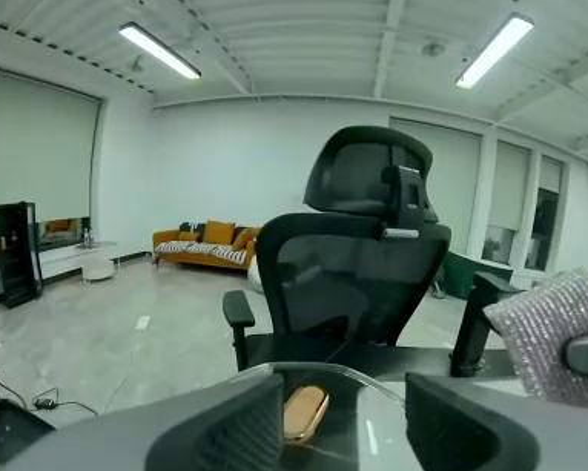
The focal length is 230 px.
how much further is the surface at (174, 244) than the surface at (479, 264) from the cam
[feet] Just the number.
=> 3
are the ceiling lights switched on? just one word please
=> yes
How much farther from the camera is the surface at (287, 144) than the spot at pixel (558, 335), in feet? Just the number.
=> 11
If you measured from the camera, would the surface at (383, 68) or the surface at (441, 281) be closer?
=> surface at (383, 68)
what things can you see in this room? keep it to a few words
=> office chair, sofa, cushions, bubble wrap, windows, ceiling lights
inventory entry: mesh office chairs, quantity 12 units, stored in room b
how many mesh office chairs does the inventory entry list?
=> the entry lists 12 units.
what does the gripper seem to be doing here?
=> it seems to be reaching toward or holding a small tan, rounded object between its jaws.
